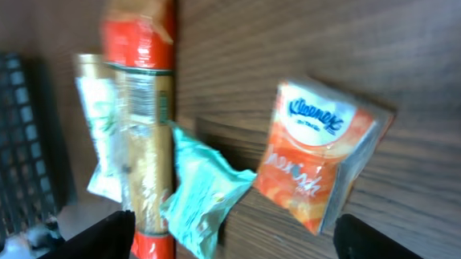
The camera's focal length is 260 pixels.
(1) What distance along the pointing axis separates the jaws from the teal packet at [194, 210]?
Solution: 94 millimetres.
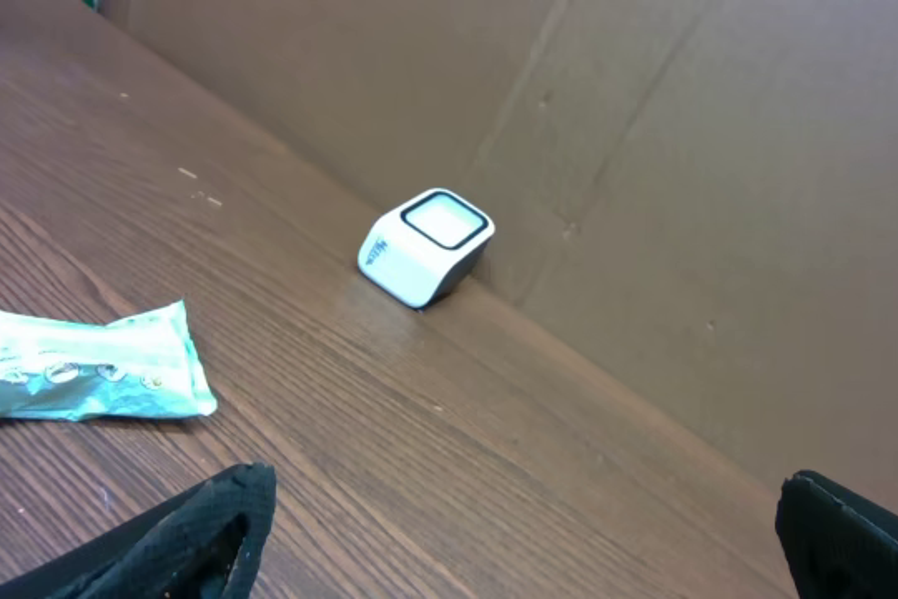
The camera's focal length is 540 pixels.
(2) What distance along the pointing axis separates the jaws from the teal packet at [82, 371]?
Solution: 148 millimetres.
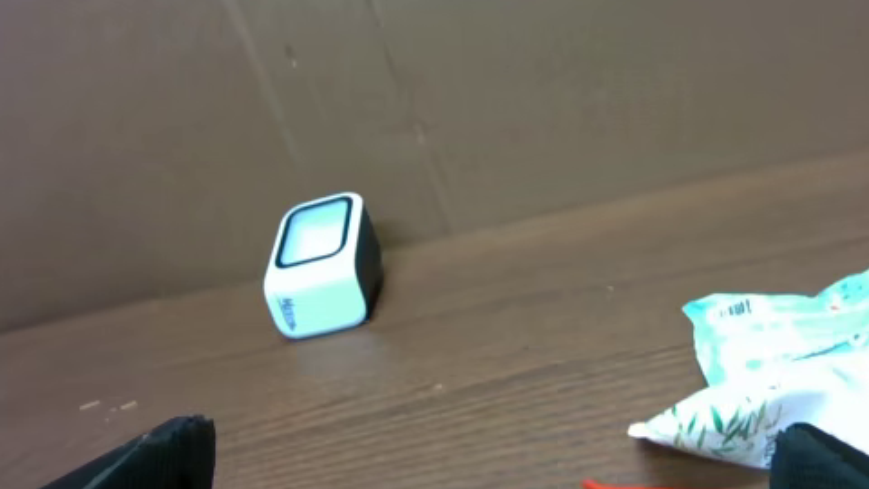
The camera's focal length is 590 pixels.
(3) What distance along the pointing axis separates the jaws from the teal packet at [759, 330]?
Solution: 215 millimetres.
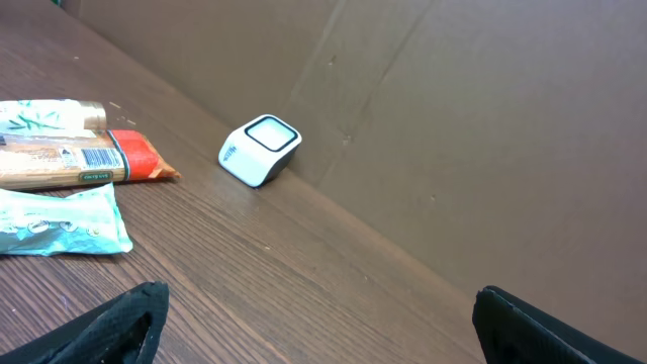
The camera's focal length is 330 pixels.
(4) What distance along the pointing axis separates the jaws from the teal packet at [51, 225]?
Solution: 148 millimetres.
